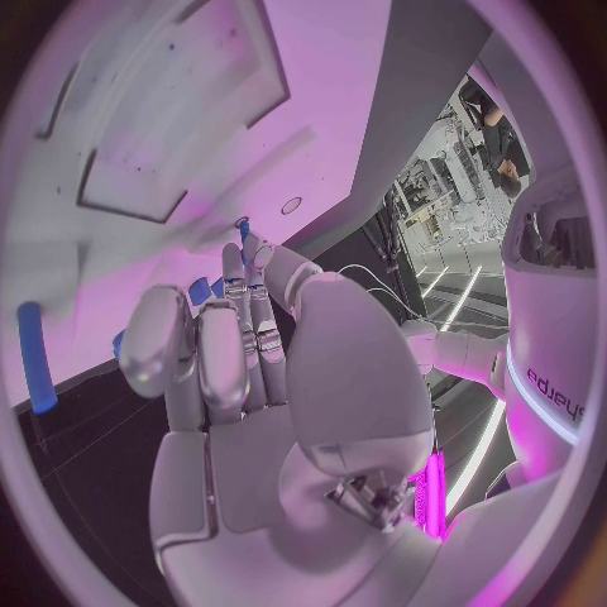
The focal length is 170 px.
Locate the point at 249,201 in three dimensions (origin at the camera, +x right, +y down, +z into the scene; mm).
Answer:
(-34, -58, 111)

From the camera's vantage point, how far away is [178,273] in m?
0.130

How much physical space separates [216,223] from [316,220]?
17.9cm

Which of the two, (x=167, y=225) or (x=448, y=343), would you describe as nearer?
(x=167, y=225)

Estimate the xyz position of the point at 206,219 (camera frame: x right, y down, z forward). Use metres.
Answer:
(-0.059, -0.044, 0.098)

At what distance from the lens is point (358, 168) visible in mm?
167

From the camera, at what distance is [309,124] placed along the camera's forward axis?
0.258 feet

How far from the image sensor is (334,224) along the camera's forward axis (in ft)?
1.149

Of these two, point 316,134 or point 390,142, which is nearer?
point 316,134

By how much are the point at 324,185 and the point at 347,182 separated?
0.047 metres

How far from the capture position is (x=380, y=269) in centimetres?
66.3

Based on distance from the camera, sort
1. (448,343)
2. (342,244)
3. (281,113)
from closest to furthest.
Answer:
(281,113) < (448,343) < (342,244)

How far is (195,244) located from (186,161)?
81 millimetres

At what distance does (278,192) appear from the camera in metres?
0.125

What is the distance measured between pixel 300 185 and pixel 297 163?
2.8 centimetres

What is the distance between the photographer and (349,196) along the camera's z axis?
0.239 metres

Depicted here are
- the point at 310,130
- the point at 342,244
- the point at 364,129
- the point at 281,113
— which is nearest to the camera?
the point at 281,113

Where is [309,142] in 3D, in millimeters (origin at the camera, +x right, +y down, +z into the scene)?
(8, -84, 92)

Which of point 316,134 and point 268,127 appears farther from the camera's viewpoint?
point 316,134

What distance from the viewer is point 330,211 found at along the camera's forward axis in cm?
25.4

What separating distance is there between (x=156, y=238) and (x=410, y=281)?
5.337 ft

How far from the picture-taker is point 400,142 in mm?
151

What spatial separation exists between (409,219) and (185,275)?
3.603 metres
